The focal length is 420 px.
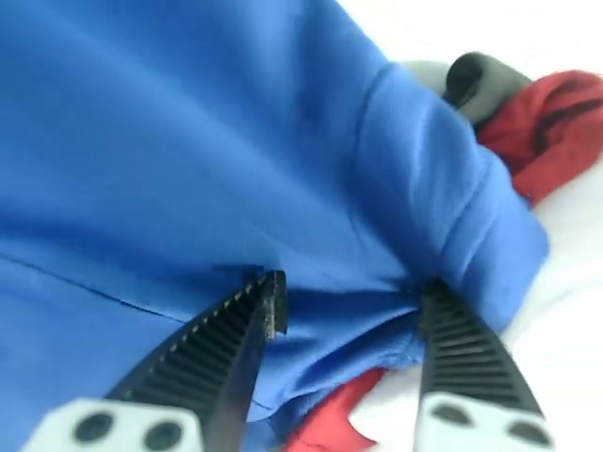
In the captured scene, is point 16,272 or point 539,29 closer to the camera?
point 16,272

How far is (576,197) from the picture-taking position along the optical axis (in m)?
0.110

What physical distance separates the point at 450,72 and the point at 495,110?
20 mm

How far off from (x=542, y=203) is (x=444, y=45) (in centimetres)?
6.7

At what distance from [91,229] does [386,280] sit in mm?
92

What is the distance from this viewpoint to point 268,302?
4.72 inches

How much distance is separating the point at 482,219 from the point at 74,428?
99 mm

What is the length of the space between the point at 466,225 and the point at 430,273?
0.063 feet

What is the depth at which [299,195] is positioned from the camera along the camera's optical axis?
130mm

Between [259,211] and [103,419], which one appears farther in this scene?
[259,211]

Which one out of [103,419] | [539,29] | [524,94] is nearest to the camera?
[103,419]

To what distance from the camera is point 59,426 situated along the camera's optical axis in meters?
0.071

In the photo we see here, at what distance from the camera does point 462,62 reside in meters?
0.133

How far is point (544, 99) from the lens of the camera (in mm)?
117

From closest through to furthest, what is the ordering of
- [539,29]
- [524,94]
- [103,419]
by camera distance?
[103,419] → [524,94] → [539,29]

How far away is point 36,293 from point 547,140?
0.157 m

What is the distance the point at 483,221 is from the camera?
0.111m

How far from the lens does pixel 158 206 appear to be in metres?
0.130

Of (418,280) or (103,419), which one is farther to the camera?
(418,280)

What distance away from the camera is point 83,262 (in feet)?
0.438

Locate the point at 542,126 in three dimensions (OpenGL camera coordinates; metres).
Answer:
(0.064, 0.028, -0.118)

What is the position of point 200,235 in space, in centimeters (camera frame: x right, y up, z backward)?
(-3.5, -0.3, -13.4)

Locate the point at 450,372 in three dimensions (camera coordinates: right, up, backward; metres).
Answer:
(0.029, -0.030, -0.088)
